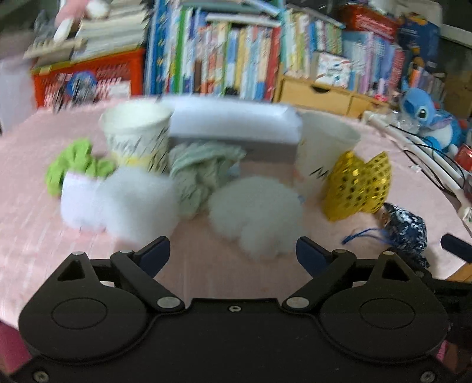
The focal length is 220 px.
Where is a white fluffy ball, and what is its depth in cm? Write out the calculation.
Pixel: (259, 211)
Endpoints: (210, 222), (302, 213)
Span in the image = √((302 - 210)² + (222 - 213)²) = 92 px
True span ≈ 8.2 cm
Distance = focal length × true span / span in the image = 220 × 8.2 / 92 = 19.6 cm
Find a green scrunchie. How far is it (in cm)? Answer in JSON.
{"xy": [76, 158], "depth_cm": 19.9}
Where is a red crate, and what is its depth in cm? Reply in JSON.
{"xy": [118, 71], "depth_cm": 46.1}
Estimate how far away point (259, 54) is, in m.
0.547
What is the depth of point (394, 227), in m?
0.208
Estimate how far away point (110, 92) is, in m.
0.489
